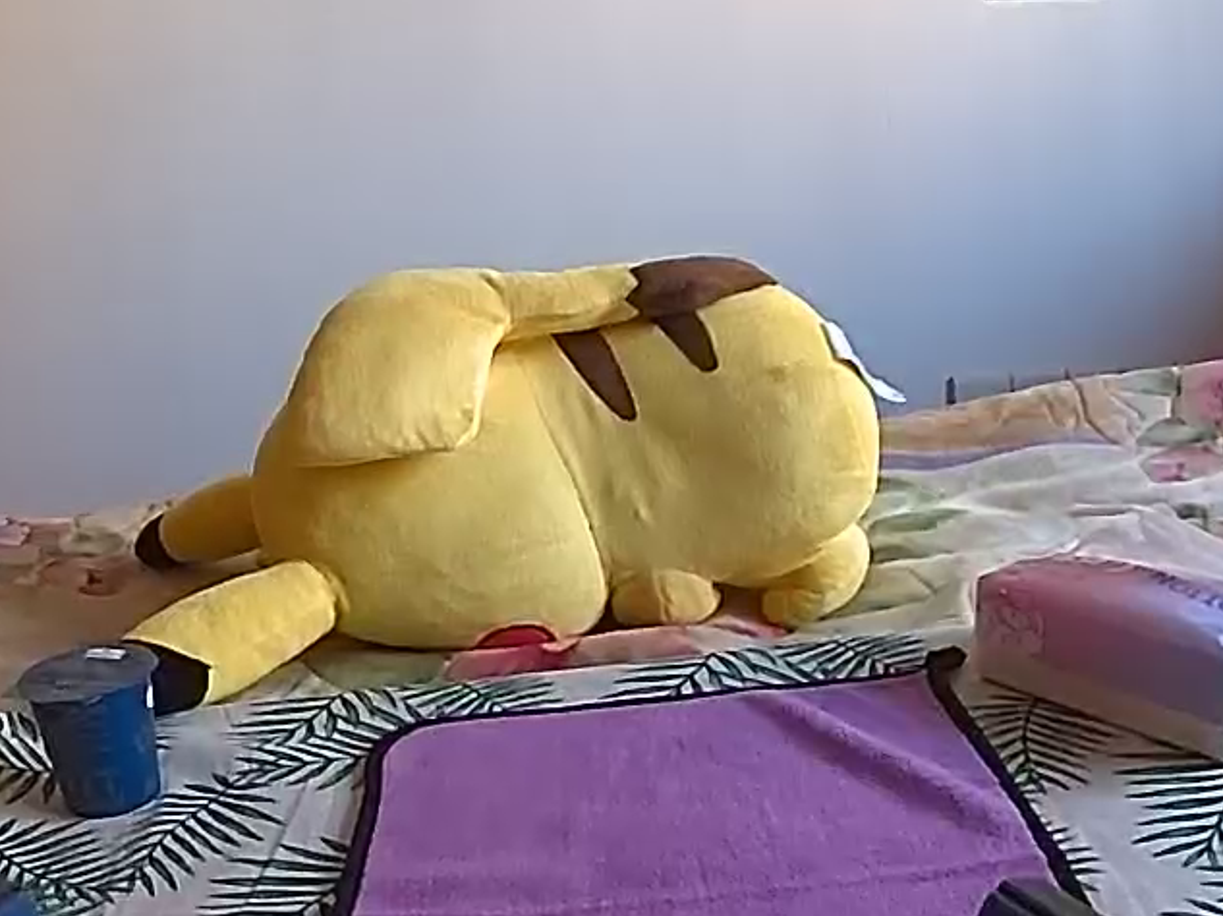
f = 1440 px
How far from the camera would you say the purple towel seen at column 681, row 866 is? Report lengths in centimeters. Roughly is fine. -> It's 55 cm away.
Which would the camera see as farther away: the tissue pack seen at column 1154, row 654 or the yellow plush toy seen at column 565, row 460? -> The yellow plush toy, by depth.
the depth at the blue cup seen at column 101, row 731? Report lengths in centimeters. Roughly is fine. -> Around 63 cm.
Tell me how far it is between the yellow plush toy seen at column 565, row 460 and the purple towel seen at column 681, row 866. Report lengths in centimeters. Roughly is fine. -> Close to 34 cm.
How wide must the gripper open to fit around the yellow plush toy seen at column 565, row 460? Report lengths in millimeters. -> roughly 210 mm
